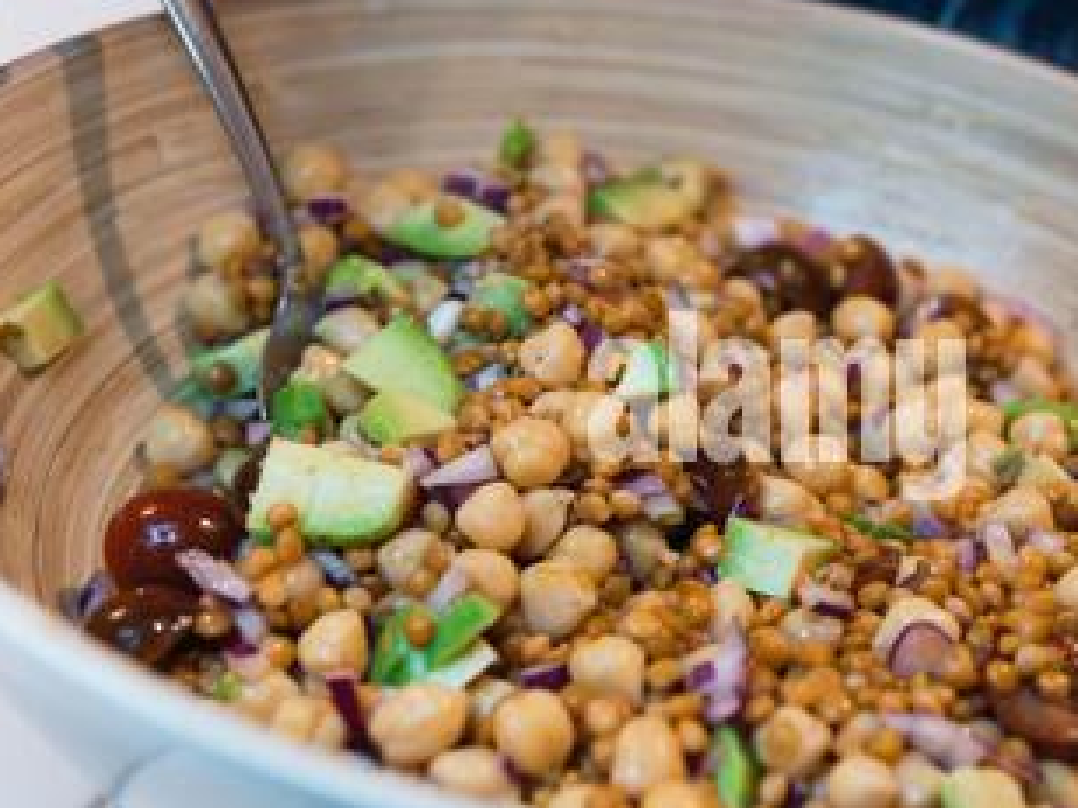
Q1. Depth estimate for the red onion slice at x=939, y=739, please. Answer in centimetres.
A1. 33.3

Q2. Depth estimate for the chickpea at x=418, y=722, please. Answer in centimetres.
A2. 33.0

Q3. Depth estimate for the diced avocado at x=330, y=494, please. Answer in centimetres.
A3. 36.1

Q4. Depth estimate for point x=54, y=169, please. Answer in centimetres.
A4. 38.5

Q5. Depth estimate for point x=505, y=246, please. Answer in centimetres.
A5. 40.7

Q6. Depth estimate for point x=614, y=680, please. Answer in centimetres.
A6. 34.2

